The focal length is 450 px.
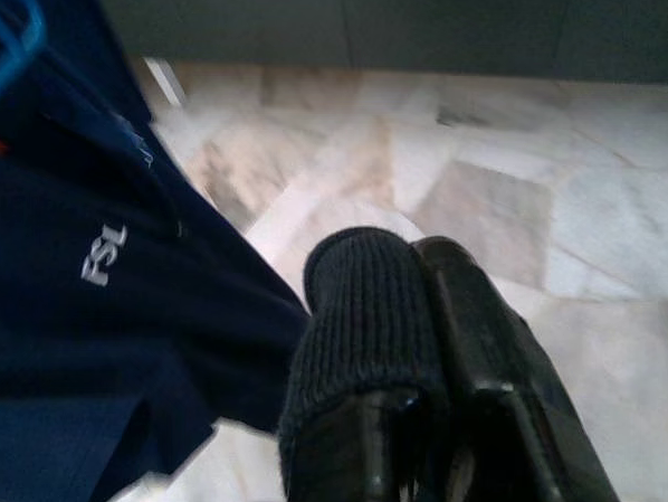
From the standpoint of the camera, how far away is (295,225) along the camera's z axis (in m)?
0.979

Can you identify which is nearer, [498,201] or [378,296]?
[378,296]

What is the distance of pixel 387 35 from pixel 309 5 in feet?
0.497

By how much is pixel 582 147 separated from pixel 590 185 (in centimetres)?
10.4

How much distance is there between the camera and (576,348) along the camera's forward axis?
29.72 inches

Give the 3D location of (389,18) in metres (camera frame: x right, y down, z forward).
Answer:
(0.099, -0.414, 0.797)

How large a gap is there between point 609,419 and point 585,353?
10.6 centimetres

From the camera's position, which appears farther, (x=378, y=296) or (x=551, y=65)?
(x=551, y=65)

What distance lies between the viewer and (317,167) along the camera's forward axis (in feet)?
3.479

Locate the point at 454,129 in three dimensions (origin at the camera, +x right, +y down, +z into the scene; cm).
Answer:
(27.9, -28.3, 104.3)

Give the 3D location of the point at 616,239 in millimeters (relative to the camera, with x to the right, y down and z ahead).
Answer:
(526, -21, 831)

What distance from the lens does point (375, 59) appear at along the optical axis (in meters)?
0.870

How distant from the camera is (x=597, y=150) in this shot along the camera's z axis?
936 mm

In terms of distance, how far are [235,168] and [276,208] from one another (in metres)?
0.183

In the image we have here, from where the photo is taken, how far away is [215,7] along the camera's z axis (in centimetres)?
88.4

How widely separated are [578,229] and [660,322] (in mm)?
208

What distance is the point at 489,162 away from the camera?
0.972 meters

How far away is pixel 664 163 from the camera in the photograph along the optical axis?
0.888 meters

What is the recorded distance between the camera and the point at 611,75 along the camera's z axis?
2.508 feet

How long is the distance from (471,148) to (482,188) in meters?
0.116
